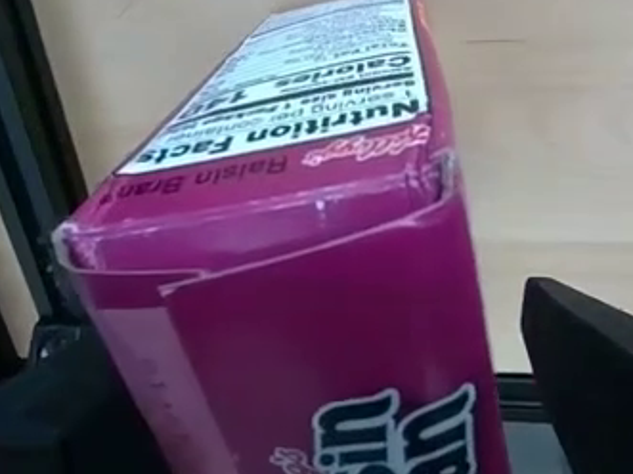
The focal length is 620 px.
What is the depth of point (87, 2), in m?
0.180
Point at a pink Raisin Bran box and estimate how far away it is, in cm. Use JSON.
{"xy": [264, 249], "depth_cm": 5.6}
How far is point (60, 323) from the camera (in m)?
0.216
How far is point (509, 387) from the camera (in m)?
0.214
